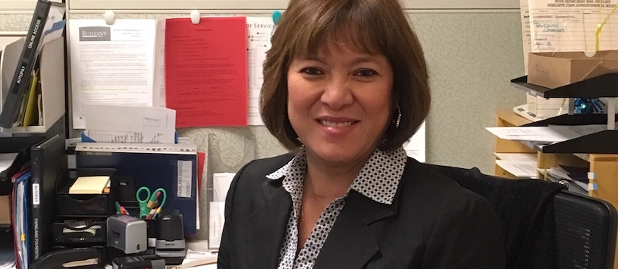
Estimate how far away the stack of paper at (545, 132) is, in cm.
139.9
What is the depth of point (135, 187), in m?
1.749
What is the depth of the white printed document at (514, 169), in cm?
161.8
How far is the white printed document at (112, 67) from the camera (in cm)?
176.6
